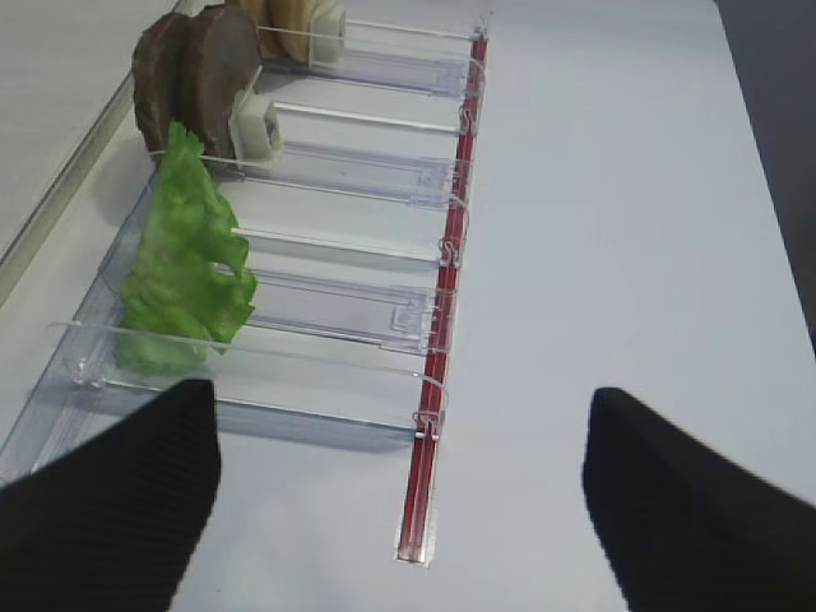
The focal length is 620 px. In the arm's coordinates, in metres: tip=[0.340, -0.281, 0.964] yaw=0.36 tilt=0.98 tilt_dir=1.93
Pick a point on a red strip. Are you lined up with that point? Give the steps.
Red strip: at (423, 459)
Where the gripper would land, going straight down: (404, 575)
Offset right in the image ≈ 0.009 m
Offset up in the image ≈ 0.049 m
Image right, in the arm's axes = (cos(yaw), sin(yaw)) = (cos(0.36), sin(0.36)) = (0.936, 0.352)
Image up, in the arm's axes = (-sin(yaw), cos(yaw)) = (-0.352, 0.936)
Move = offset right · image right + offset up · image up = 0.009 · (0.936, 0.352) + 0.049 · (-0.352, 0.936) = (-0.009, 0.049) m
Goal = tip + move = (0.340, -0.281) + (-0.009, 0.049) = (0.331, -0.232) m
Length of the move = √((-0.009)² + 0.049²) = 0.050 m
Lined up (within 0.02 m)? 0.050 ≥ 0.02, so no
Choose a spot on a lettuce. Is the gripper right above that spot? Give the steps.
Lettuce: at (176, 290)
Where the gripper would land, going straight down: (404, 575)
Offset right in the image ≈ -0.104 m
Offset up in the image ≈ 0.110 m
Image right, in the arm's axes = (cos(yaw), sin(yaw)) = (cos(0.36), sin(0.36)) = (0.936, 0.352)
Image up, in the arm's axes = (-sin(yaw), cos(yaw)) = (-0.352, 0.936)
Move = offset right · image right + offset up · image up = -0.104 · (0.936, 0.352) + 0.110 · (-0.352, 0.936) = (-0.136, 0.066) m
Goal = tip + move = (0.340, -0.281) + (-0.136, 0.066) = (0.204, -0.215) m
Length of the move = √((-0.136)² + 0.066²) = 0.151 m
Lined up (within 0.02 m)? 0.151 ≥ 0.02, so no
